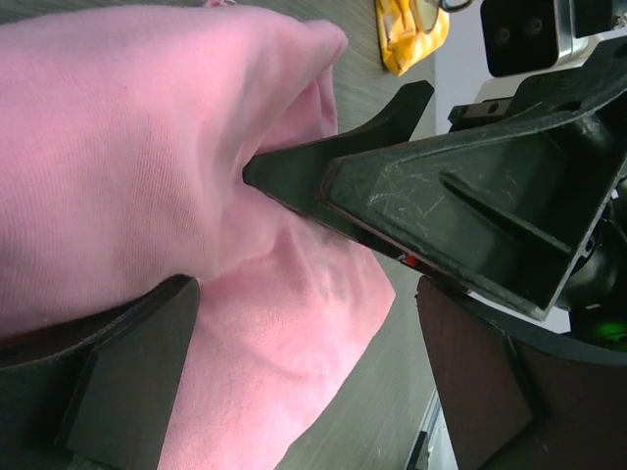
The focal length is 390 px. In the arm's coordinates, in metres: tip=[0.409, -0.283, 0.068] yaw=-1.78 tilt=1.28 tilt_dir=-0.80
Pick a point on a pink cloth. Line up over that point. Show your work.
Pink cloth: pixel (138, 110)
Going straight down, the gripper lands at: (305, 284)
Gap right in the image ~ -0.071 m
Gap up in the image ~ 0.046 m
Image right, in the arm's axes = (cos(yaw), sin(yaw)) = (cos(-1.78), sin(-1.78)) = (-0.208, -0.978)
Image up, in the arm's axes = (-sin(yaw), cos(yaw)) = (0.978, -0.208)
Move = gap right * image right + gap up * image up = -0.071 * (-0.208, -0.978) + 0.046 * (0.978, -0.208) = (0.060, 0.060) m
Target = tip + move = (0.409, -0.283) + (0.060, 0.060) = (0.469, -0.223) m
Distance to move = sqrt(0.060**2 + 0.060**2) = 0.085 m
Lined up before moving (within 0.02 m)? 0.085 >= 0.02, so no
